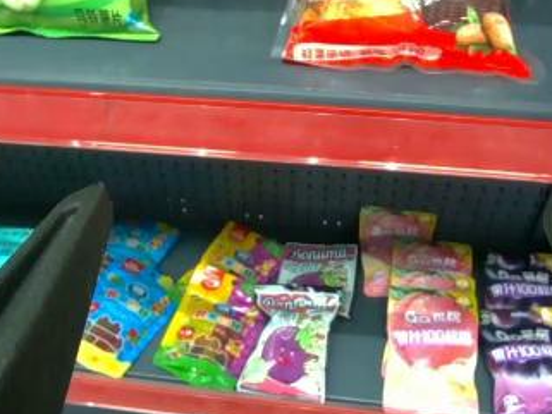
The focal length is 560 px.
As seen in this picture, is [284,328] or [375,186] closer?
[284,328]

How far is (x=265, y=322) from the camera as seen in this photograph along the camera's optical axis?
27.62 inches

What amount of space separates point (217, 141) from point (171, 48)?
97mm

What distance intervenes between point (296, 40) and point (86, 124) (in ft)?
0.527

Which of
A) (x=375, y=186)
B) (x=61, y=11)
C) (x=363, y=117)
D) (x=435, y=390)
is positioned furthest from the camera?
(x=375, y=186)

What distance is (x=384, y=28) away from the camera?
0.400 meters

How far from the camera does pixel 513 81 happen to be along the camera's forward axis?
39.1 cm

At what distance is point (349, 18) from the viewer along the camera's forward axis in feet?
1.329

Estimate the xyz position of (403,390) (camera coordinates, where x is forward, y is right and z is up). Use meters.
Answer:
(0.643, 0.150, -0.215)

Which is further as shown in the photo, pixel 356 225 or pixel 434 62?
pixel 356 225

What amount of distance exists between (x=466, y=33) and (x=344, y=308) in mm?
407

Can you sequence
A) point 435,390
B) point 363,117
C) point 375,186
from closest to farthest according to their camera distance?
point 363,117 → point 435,390 → point 375,186

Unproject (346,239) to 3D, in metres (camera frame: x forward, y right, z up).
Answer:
(0.836, 0.108, -0.050)

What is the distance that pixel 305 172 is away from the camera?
798 mm

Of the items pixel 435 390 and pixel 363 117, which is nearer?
pixel 363 117

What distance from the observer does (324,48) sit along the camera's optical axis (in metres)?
0.411

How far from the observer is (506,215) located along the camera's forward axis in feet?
2.585

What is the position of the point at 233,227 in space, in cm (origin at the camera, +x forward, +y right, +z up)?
(83.4, -6.0, -3.2)

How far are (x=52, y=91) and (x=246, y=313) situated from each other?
0.403 metres

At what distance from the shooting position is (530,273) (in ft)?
2.467

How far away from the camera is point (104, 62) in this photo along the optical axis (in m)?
0.416

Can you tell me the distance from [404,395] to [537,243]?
13.04 inches

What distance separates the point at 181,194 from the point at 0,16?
43.8 centimetres
